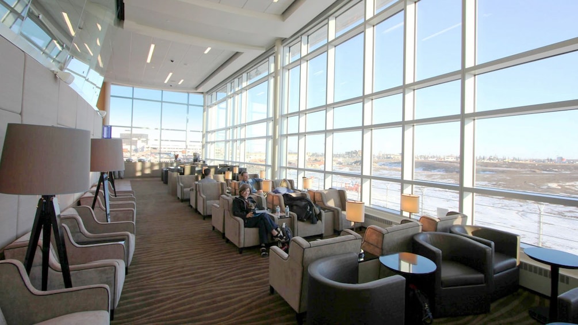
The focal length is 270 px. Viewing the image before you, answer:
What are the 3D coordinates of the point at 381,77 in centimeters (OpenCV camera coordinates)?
(215, -197, 634)

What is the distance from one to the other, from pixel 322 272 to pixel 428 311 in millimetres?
1137

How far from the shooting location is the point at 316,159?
27.6 ft

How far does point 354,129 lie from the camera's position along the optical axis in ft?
22.5

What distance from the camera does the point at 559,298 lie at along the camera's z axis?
2193mm

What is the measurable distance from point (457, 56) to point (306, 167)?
510cm

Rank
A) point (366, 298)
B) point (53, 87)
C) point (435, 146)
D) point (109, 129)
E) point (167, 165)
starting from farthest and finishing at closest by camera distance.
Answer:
point (167, 165) → point (109, 129) → point (435, 146) → point (53, 87) → point (366, 298)

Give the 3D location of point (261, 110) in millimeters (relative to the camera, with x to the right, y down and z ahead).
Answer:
(-1187, -2226, 11758)

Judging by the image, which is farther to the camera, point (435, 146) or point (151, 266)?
point (435, 146)

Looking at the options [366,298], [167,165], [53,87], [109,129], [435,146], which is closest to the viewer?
[366,298]

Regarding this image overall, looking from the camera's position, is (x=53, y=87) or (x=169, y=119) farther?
(x=169, y=119)

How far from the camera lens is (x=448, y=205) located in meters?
5.00

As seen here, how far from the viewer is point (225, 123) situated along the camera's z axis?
15.7 m

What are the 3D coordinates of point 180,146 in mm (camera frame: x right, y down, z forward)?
(-7285, -1046, 18422)

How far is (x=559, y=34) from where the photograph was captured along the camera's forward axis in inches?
145

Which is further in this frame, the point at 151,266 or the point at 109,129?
the point at 109,129

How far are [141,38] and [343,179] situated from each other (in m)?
8.93

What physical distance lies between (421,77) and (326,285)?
4.92 m

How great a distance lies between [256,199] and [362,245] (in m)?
2.78

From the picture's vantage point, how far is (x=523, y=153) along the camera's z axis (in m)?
4.09

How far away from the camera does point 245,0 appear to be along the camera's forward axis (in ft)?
23.9

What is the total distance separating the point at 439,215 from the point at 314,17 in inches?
248

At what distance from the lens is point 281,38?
9734mm
